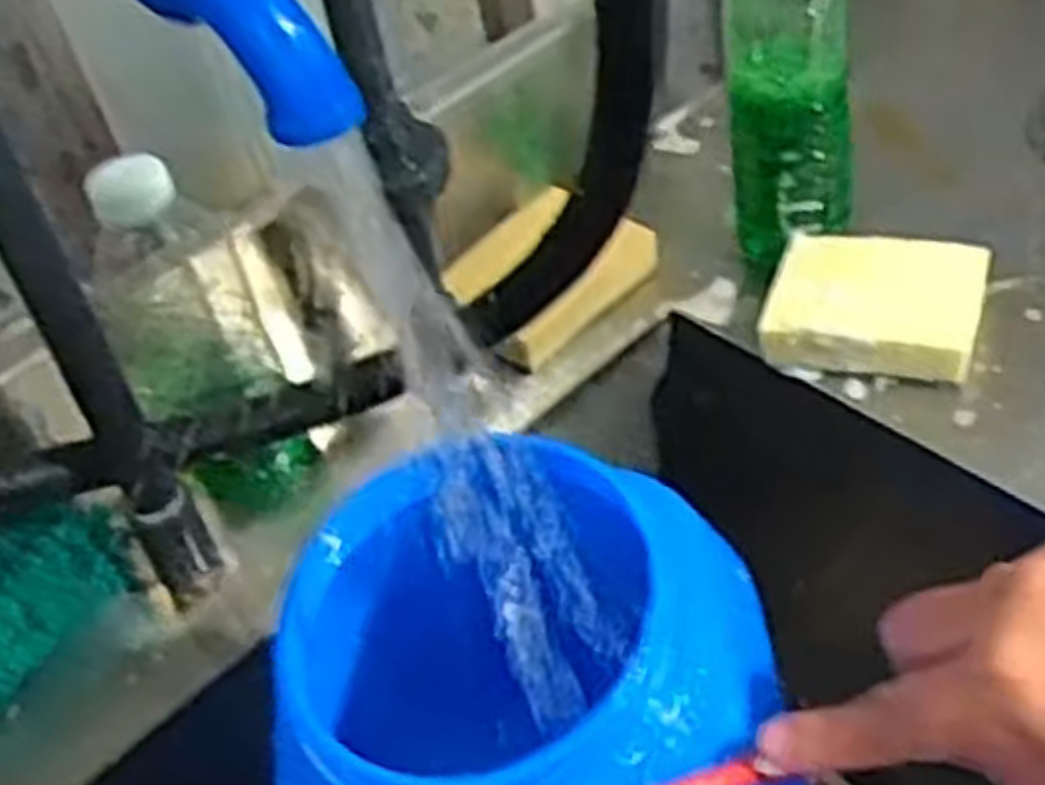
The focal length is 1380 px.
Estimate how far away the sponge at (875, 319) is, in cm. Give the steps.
Opposite edges: (764, 296), (982, 317)
Physical span: about 10.8 cm
Span in the image = sqrt((982 - 764)^2 + (317 - 296)^2) = 219 px
Distance from the camera = focal length * physical span / span in the image = 1380 * 10.8 / 219 = 68.1 cm
